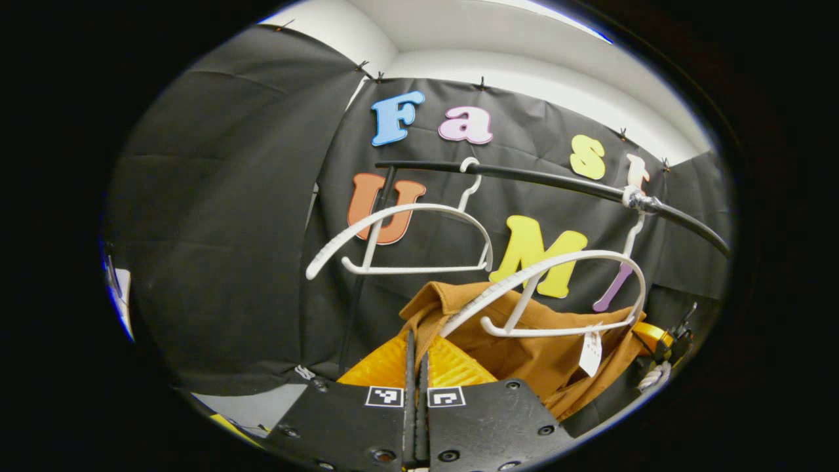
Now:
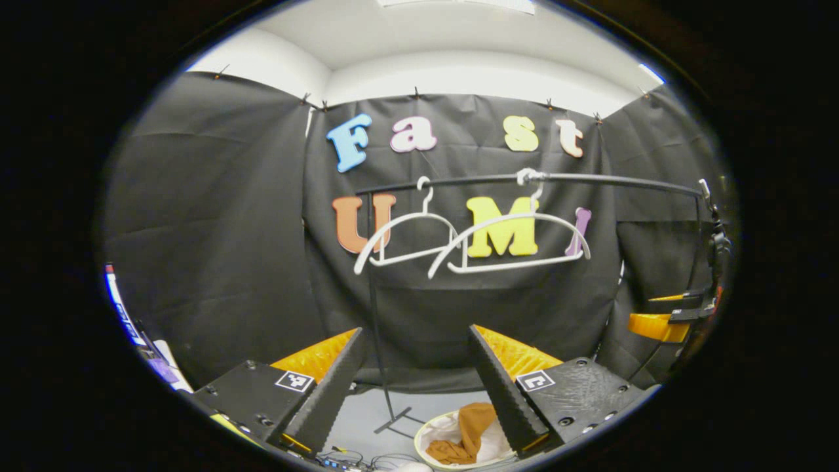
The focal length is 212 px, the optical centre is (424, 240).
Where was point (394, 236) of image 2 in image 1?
[412, 232]
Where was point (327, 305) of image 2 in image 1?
[311, 286]
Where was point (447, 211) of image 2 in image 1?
[483, 221]
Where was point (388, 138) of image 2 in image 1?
[438, 122]
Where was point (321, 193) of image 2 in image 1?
[346, 163]
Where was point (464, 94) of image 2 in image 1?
[535, 98]
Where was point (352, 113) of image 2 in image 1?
[406, 89]
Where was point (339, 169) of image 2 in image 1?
[374, 142]
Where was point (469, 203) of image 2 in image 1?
[511, 220]
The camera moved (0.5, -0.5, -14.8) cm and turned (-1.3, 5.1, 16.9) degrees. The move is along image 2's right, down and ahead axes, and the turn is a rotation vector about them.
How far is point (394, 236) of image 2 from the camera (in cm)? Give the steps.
Same point in image 1: (412, 232)
Lens distortion: small
With the camera's turn undone = (412, 232) rotated by (1.3, -5.1, -16.9) degrees = (391, 234)
Parallax in x = 391 − 394 = -3 px, too small to triangulate
Depth ≈ 87.6 cm
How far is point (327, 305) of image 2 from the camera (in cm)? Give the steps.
Same point in image 1: (311, 286)
Lens distortion: too large to triangulate
Depth ≈ 91.4 cm
